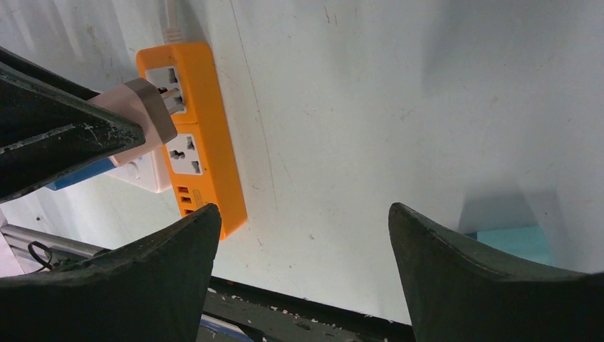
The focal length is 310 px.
Q1. Find which of the bench at pixel (355, 107) and the spot at pixel (245, 276) lies farther from the camera.
A1. the spot at pixel (245, 276)

Q2. How far is the spot at pixel (16, 148) from where the picture was taken (centimetres)? No need to be exact.
A2. 14 cm

Q3. Estimate depth: the spot at pixel (410, 194). Use centimetres. No need to be exact.
A3. 20 cm

Q4. Out of the spot at pixel (345, 254) and the spot at pixel (478, 142), which is closer in?
A4. the spot at pixel (478, 142)

Q5. For this image, determine the depth of the spot at pixel (461, 268). Use centimetres. No need to be exact.
A5. 8 cm

Q6. distance from camera to the spot at pixel (464, 242) (centimetres)? No need to be exact.
A6. 9 cm

Q7. For the log: distance between the spot at pixel (461, 268) and the bench at pixel (355, 107) (centimetres)? No need to be exact.
A7. 14 cm

